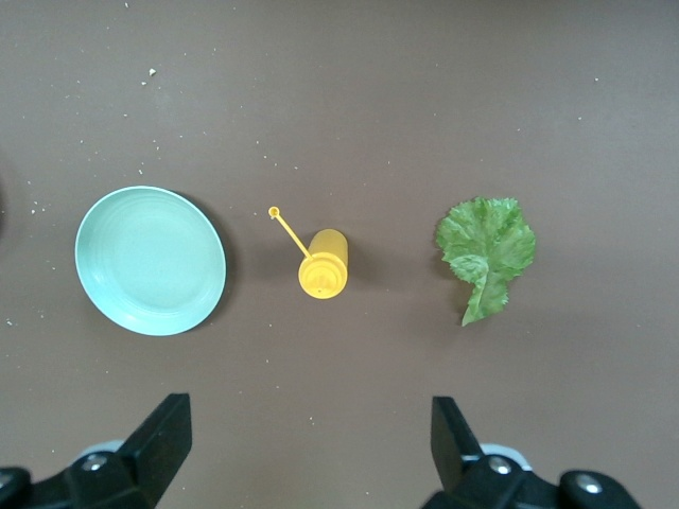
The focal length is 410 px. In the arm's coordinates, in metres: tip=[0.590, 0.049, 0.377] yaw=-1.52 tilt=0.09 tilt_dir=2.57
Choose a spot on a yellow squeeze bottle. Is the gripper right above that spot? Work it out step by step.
Yellow squeeze bottle: at (324, 275)
Spot straight below the gripper: (341, 271)
Gap right in the image ≈ -0.016 m
Gap up in the image ≈ -0.002 m
Image right, in the arm's axes = (cos(yaw), sin(yaw)) = (cos(-1.52), sin(-1.52)) = (0.051, -0.999)
Image up, in the arm's axes = (-sin(yaw), cos(yaw)) = (0.999, 0.051)
Move = gap right * image right + gap up * image up = -0.016 * (0.051, -0.999) + (-0.002) * (0.999, 0.051) = (-0.003, 0.016) m
New position = tip + move = (0.590, 0.049) + (-0.003, 0.016) = (0.587, 0.065) m
Length of the move = sqrt((-0.003)^2 + 0.016^2) = 0.016 m
Lined up (within 0.02 m)? 0.016 < 0.02, so yes
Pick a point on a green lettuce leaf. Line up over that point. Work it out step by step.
Green lettuce leaf: at (484, 238)
Spot straight below the gripper: (341, 271)
Gap right in the image ≈ 0.175 m
Gap up in the image ≈ 0.011 m
Image right, in the arm's axes = (cos(yaw), sin(yaw)) = (cos(-1.52), sin(-1.52)) = (0.051, -0.999)
Image up, in the arm's axes = (-sin(yaw), cos(yaw)) = (0.999, 0.051)
Move = gap right * image right + gap up * image up = 0.175 * (0.051, -0.999) + 0.011 * (0.999, 0.051) = (0.020, -0.174) m
New position = tip + move = (0.590, 0.049) + (0.020, -0.174) = (0.610, -0.125) m
Length of the move = sqrt(0.020^2 + (-0.174)^2) = 0.175 m
Lined up already (within 0.02 m)? 0.175 >= 0.02, so no
